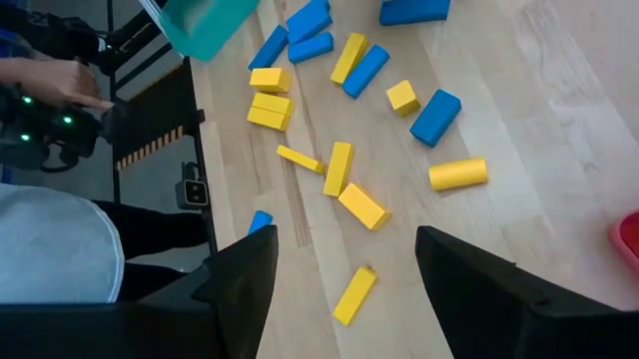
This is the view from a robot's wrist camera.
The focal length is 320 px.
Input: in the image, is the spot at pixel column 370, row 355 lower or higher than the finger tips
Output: Lower.
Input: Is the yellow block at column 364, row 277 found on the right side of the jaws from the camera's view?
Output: Yep
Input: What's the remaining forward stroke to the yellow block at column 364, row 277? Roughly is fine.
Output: Approximately 24 cm.
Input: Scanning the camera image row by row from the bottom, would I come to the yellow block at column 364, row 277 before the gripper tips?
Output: Yep.
